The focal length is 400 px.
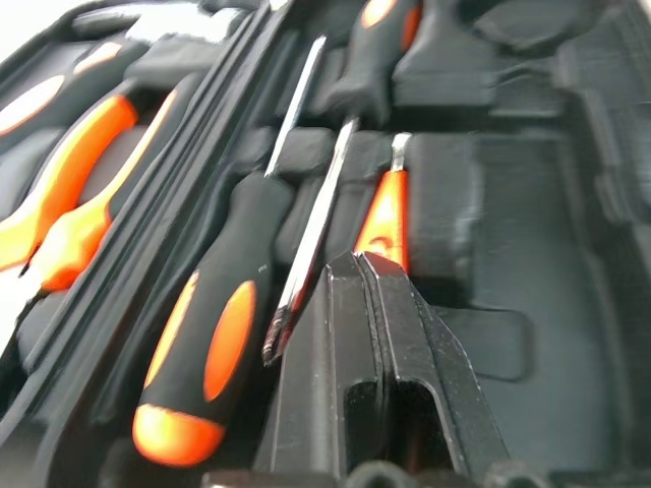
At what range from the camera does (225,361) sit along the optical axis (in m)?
0.098

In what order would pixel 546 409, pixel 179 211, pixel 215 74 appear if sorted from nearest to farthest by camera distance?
pixel 546 409 → pixel 179 211 → pixel 215 74

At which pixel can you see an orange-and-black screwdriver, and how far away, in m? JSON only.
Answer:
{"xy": [209, 351], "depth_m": 0.097}

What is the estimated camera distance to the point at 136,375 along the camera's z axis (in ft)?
0.335

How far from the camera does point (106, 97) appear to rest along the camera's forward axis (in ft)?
0.555

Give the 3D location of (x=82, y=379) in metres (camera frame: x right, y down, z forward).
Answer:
(-0.059, 0.033, 0.096)

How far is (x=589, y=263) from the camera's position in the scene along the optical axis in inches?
4.33

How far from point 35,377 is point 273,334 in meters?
0.059

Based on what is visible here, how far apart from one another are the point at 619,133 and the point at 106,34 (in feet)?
0.798

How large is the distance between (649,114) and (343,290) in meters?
0.108

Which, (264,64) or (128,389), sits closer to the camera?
(128,389)

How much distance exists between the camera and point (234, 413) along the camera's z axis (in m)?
0.099

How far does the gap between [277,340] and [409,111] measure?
0.096 m

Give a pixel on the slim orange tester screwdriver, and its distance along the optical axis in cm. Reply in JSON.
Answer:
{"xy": [385, 215], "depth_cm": 11.4}

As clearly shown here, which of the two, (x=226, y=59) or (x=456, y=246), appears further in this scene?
(x=226, y=59)

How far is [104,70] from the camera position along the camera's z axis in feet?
0.600

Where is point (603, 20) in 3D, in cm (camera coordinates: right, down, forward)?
(10.3, -8.3, 14.7)

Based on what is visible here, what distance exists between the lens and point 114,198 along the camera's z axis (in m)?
0.131

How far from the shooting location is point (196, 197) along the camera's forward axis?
0.126 m
